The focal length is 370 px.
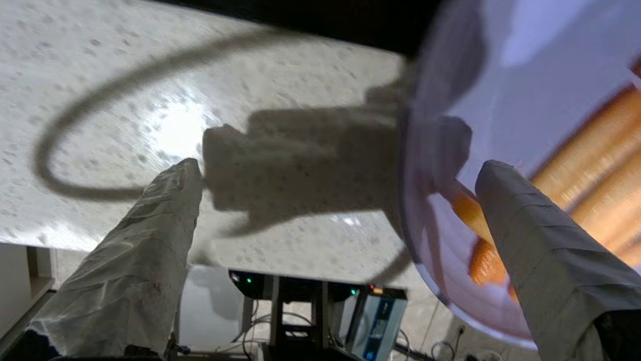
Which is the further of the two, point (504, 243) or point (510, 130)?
point (510, 130)

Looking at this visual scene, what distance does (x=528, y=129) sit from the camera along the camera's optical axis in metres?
0.148

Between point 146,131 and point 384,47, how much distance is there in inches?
3.69

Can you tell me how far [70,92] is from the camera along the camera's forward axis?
0.130 m

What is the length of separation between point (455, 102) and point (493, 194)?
0.039 meters

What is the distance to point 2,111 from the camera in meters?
0.129

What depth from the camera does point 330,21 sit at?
13.0 centimetres

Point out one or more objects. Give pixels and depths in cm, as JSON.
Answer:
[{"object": "plate", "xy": [538, 71], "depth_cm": 14.1}, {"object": "fries", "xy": [595, 150], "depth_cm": 15.1}]

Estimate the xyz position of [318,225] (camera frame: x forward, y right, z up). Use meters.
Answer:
(0.160, -0.001, -0.020)

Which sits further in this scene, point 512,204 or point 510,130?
point 510,130

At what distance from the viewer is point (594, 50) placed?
0.140 m

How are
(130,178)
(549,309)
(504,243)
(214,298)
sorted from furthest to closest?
(214,298)
(130,178)
(504,243)
(549,309)

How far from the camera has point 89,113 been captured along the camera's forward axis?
13.3cm

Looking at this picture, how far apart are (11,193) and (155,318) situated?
0.107 m

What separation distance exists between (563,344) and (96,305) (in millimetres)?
95

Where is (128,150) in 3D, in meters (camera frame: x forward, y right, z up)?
(0.139, -0.074, 0.011)

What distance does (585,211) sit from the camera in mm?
158

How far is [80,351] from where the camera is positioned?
0.194 ft
